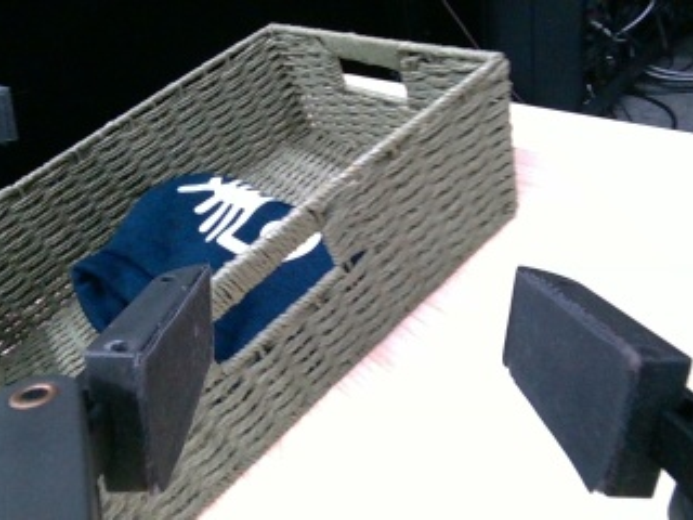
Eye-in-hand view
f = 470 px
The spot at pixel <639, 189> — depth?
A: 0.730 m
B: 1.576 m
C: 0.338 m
C: 0.338 m
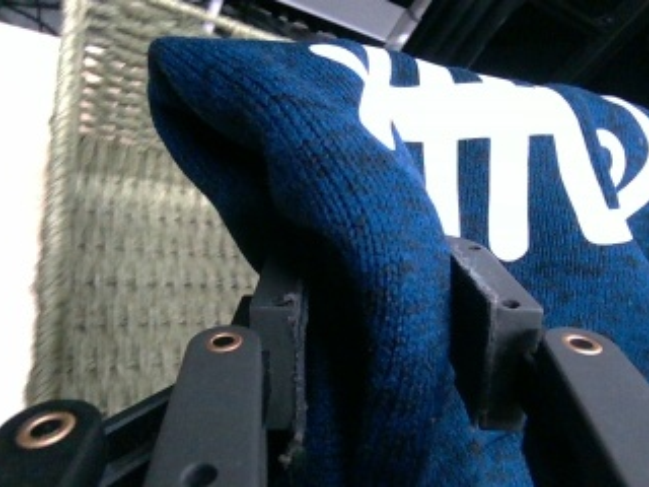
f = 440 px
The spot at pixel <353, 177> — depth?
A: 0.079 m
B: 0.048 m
A: 0.079 m
